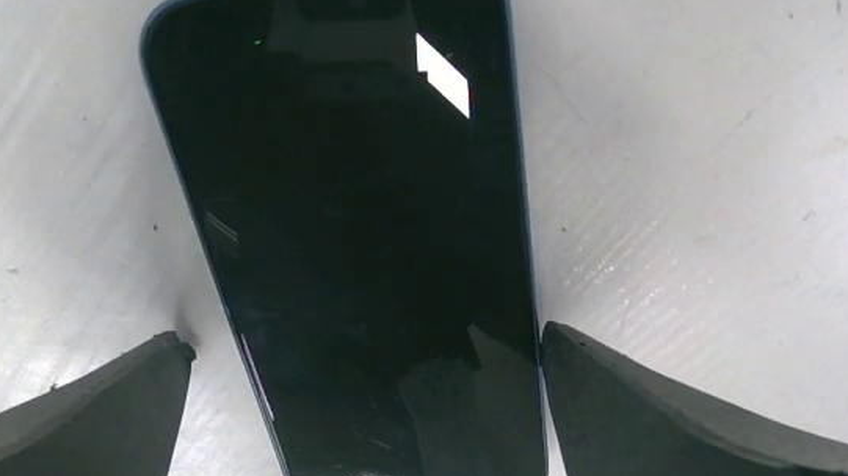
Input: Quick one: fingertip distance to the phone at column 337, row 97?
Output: The phone at column 337, row 97 is 5.8 centimetres away.
